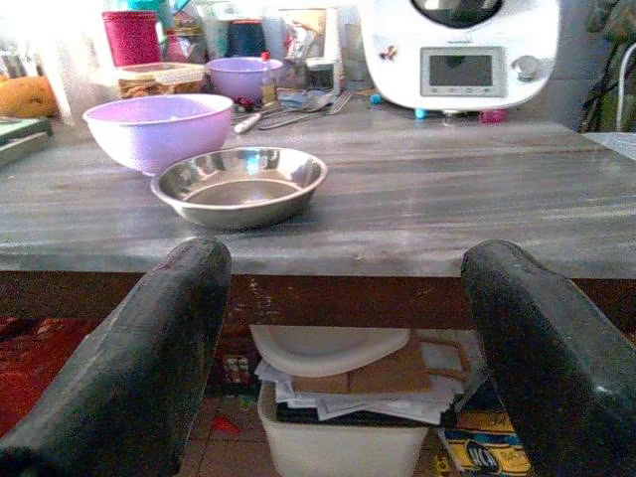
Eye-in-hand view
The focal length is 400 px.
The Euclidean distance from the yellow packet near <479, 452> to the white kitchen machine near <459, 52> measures 72.2cm.
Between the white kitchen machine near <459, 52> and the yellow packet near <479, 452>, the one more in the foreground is the white kitchen machine.
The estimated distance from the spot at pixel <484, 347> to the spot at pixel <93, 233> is 30.8cm.
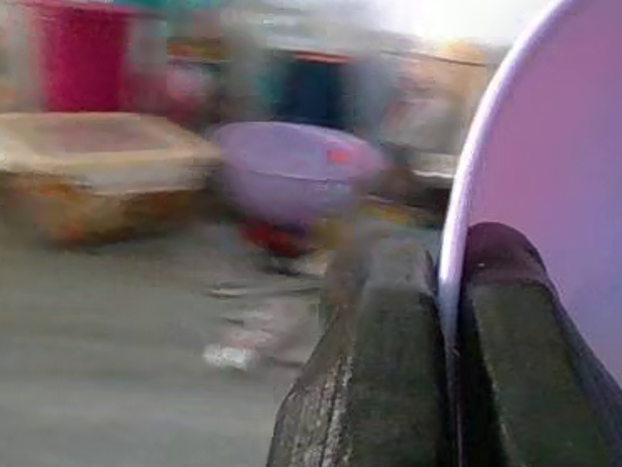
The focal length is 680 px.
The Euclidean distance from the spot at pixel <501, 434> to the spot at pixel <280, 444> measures 2.0cm.
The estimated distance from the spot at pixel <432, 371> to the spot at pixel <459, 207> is 2.8cm.
